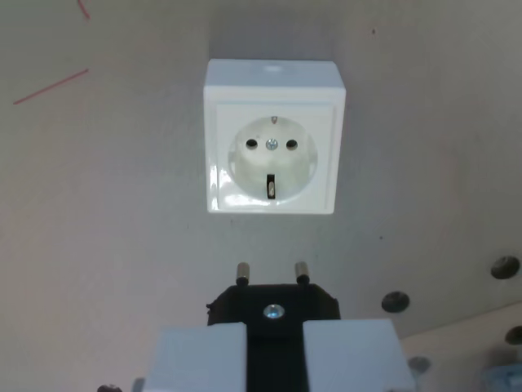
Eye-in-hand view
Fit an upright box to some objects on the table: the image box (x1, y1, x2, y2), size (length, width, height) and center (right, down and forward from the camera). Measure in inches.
white power socket: [204, 60, 346, 214]; [2.4, 2.3, 2.0]; [0.2, -1.2, 9.5] in

